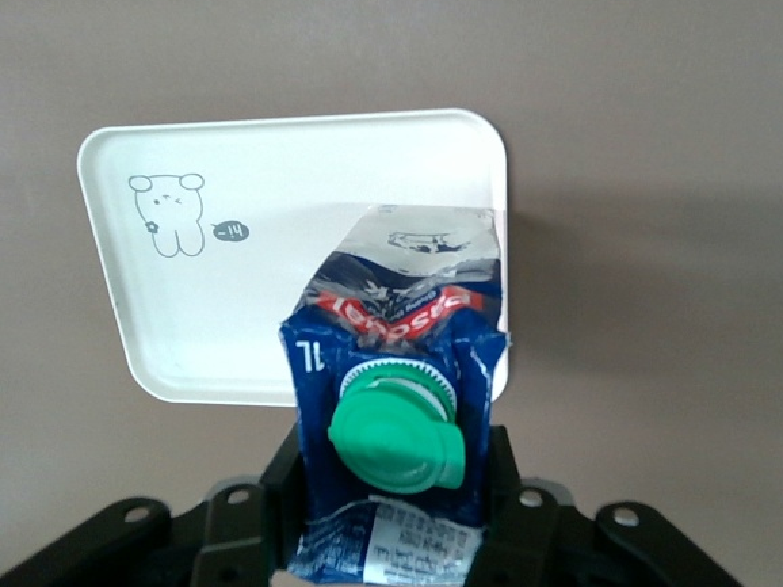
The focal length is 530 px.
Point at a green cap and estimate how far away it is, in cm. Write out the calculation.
Pixel: (396, 434)
Endpoints: (387, 358), (402, 493)
Size in the image = sqrt((402 - 387)^2 + (493 - 358)^2) = 136 px
Actual size: about 3.1 cm
Distance = focal length * actual size / size in the image = 530 * 3.1 / 136 = 12.1 cm
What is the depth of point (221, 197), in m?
0.378
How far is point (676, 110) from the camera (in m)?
0.325
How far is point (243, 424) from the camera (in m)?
0.439
